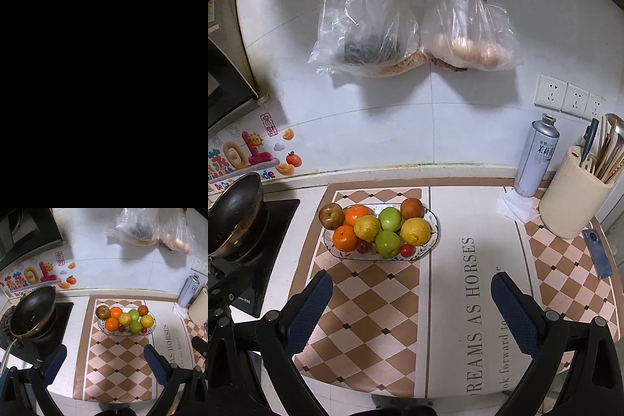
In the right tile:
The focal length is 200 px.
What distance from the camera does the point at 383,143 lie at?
1.675 ft

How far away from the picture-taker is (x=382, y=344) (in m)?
0.306

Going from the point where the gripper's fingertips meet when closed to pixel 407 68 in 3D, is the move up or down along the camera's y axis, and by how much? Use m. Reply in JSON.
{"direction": "up", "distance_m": 0.319}

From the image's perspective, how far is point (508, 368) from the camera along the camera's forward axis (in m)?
0.248

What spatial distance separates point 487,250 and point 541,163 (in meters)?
0.263

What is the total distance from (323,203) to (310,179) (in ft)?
0.374

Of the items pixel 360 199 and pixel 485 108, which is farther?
pixel 360 199

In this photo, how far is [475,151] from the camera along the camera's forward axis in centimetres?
52.0

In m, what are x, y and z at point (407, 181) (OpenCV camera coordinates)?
(-0.025, -0.079, 0.585)

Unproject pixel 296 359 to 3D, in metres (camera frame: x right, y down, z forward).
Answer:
(-0.254, 0.321, 0.267)

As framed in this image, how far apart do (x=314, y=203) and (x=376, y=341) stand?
0.440 m

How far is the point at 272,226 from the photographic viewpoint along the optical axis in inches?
19.92

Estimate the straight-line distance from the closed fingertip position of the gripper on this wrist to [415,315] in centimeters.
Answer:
27.1

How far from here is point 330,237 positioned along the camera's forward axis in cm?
44.9

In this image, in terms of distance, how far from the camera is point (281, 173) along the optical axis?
22.76 inches

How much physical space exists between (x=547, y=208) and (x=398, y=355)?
1.586 feet

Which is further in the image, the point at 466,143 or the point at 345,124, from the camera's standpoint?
the point at 466,143

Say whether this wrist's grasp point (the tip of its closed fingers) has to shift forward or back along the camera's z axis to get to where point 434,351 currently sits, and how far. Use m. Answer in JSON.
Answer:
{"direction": "forward", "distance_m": 0.164}

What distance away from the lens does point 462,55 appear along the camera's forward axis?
9.65 inches

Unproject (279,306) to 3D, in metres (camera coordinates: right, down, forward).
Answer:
(-0.332, 0.235, 0.349)

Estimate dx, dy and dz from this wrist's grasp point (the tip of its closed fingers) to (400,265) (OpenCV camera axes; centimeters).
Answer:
(-3.1, 8.2, 28.8)

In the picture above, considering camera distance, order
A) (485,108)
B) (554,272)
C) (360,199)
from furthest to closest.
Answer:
(360,199) > (485,108) > (554,272)

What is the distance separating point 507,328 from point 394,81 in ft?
1.866

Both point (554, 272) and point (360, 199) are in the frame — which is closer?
point (554, 272)

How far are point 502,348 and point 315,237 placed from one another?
512 millimetres

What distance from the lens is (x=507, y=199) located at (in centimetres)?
50.2

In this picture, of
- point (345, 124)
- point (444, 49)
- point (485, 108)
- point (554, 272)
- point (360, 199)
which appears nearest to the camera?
point (444, 49)
